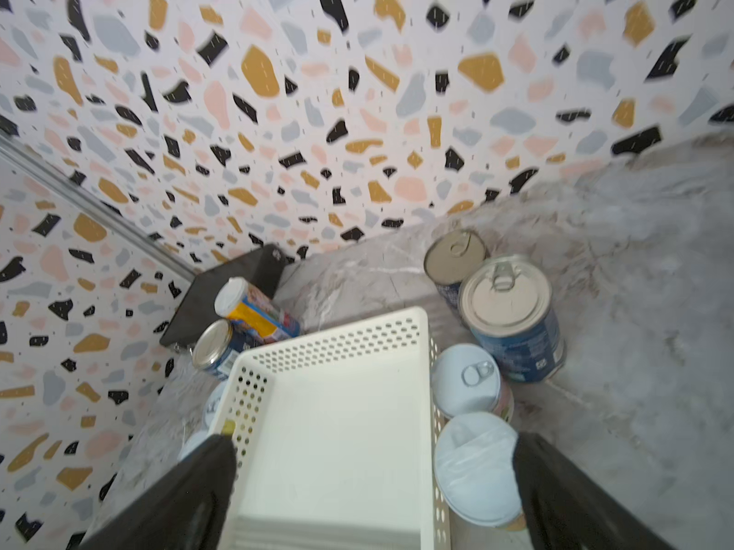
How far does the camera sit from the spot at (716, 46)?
34.0 centimetres
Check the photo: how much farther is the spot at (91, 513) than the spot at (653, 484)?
42.5 centimetres
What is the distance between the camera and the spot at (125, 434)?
74.1 centimetres
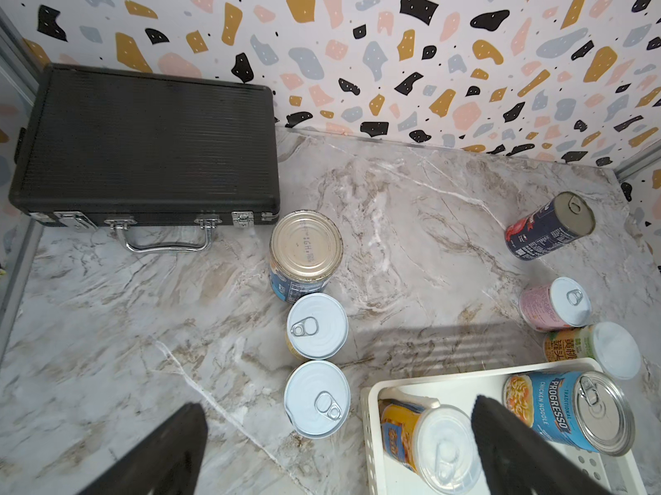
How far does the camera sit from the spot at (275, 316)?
38.8 centimetres
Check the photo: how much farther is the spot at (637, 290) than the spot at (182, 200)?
18.0 centimetres
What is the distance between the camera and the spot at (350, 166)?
50.9 centimetres
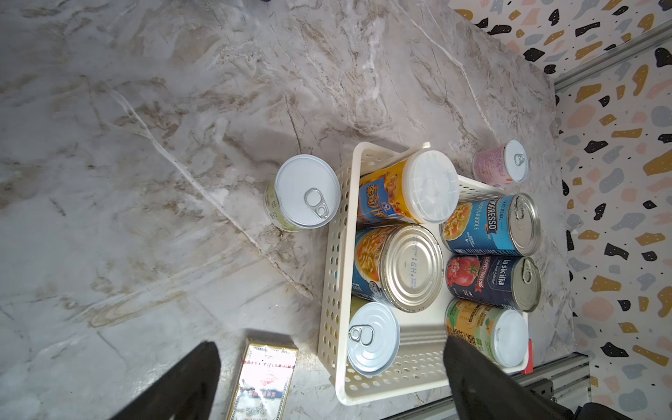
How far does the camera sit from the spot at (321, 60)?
34.2 centimetres
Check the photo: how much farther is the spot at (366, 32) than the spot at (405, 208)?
16.8 centimetres
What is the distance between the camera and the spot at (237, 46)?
29.1 centimetres
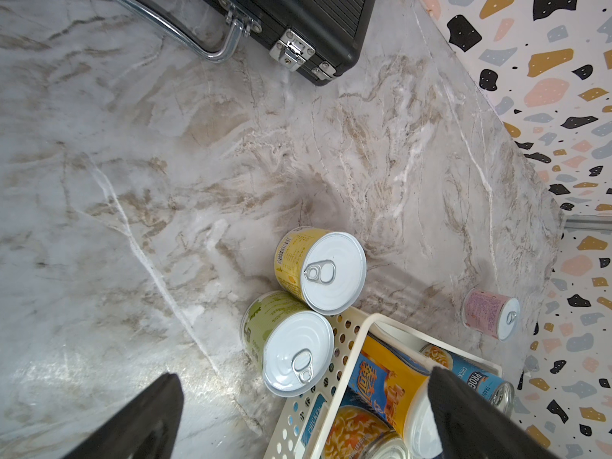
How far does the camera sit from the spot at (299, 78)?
27.0 centimetres
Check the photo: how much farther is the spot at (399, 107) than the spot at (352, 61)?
11.6 centimetres
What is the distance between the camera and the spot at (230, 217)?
24.7 centimetres
